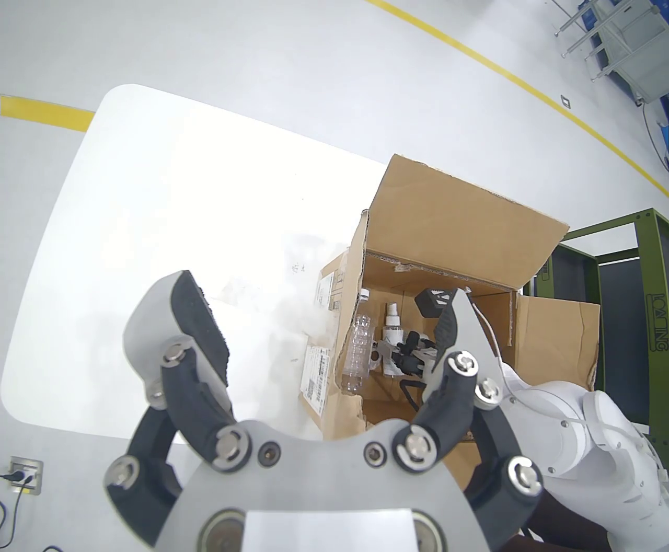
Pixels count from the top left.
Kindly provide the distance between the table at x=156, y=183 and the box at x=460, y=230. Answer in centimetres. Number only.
49.3

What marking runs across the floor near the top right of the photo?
A straight yellow line runs diagonally across the grey floor.

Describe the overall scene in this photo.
A gripper is held above a white table with rounded corners, next to an open cardboard box holding several items, including a clear plastic bottle. A white robot arm is at the lower right, and a green metal frame stands at the right edge. The floor is light grey with yellow markings.

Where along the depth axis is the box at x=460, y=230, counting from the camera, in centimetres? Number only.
33.0

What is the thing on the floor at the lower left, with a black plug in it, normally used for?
It is an outlet, used for connecting equipment by cable.

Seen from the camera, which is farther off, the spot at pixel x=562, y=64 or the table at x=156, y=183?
spot at pixel x=562, y=64

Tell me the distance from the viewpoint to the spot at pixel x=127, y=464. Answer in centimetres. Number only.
6.5

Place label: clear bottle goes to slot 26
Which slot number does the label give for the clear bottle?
Slot 26

